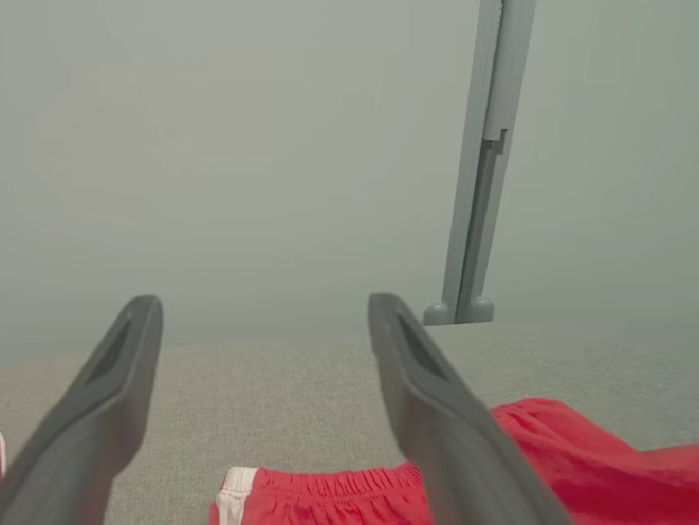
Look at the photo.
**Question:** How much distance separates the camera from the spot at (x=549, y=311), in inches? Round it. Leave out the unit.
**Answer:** 36

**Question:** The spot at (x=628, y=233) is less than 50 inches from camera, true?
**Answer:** Yes

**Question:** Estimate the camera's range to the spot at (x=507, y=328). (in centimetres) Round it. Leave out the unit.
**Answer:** 53

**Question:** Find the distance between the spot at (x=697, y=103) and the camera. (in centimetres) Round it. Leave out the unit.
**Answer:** 81

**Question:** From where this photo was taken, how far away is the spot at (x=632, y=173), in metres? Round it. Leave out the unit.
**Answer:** 0.83

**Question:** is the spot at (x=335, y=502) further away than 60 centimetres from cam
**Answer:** No

